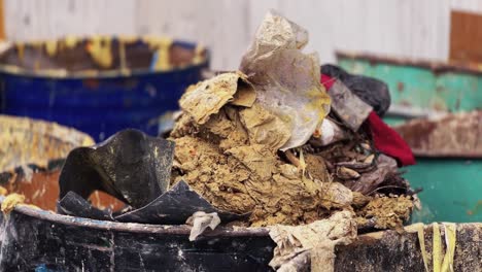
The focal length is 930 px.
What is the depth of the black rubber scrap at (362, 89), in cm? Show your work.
Edges: (322, 64), (386, 112)
Real size ≈ 30.5 cm
Apparent size = √((386 − 322)² + (112 − 64)²) = 80 px
Depth = focal length × real size / apparent size = 930 × 30.5 / 80 = 354.6 cm
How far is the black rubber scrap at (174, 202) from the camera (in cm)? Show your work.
Edges: (115, 218), (250, 213)
Real size ≈ 39.5 cm
Apparent size = √((250 − 115)² + (218 − 213)²) = 135 px
Depth = focal length × real size / apparent size = 930 × 39.5 / 135 = 272.1 cm
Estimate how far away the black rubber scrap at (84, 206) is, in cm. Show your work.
Edges: (57, 202), (112, 213)
Real size ≈ 17.2 cm
Apparent size = √((112 − 57)² + (213 − 202)²) = 56 px
Depth = focal length × real size / apparent size = 930 × 17.2 / 56 = 285.6 cm
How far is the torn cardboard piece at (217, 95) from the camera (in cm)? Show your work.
Edges: (181, 110), (252, 84)
Real size ≈ 24.7 cm
Apparent size = √((252 − 181)² + (110 − 84)²) = 76 px
Depth = focal length × real size / apparent size = 930 × 24.7 / 76 = 302.2 cm
